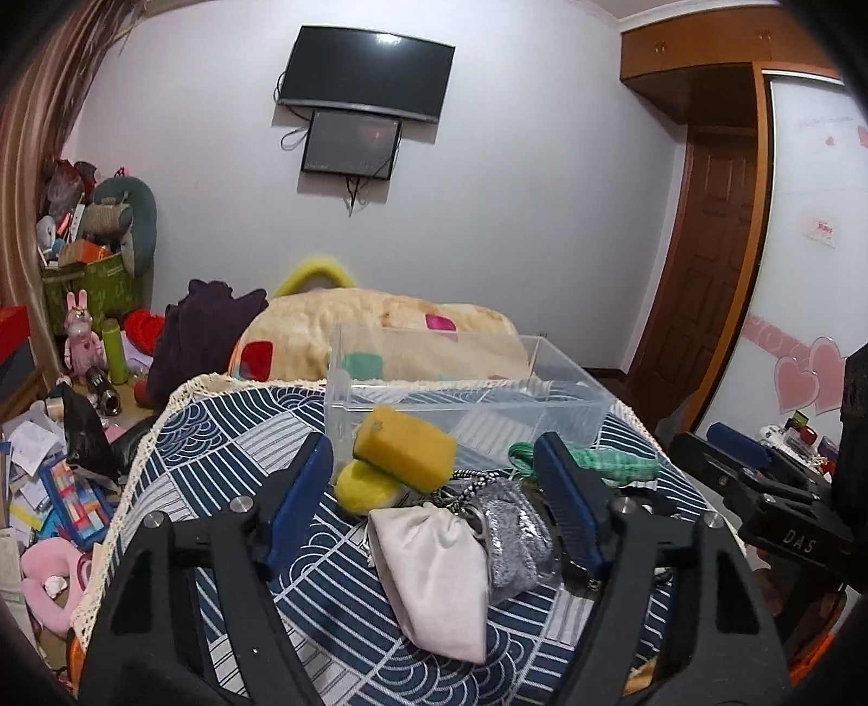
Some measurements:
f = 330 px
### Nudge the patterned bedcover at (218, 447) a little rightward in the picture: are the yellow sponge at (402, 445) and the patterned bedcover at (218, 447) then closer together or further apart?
Closer together.

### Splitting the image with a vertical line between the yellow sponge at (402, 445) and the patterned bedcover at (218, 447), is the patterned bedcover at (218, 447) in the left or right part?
Left.

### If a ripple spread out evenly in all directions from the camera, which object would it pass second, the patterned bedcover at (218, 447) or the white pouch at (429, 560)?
The patterned bedcover.

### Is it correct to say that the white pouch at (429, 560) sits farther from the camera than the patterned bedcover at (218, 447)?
No.

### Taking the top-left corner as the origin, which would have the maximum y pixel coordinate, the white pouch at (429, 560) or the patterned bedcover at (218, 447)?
The white pouch.

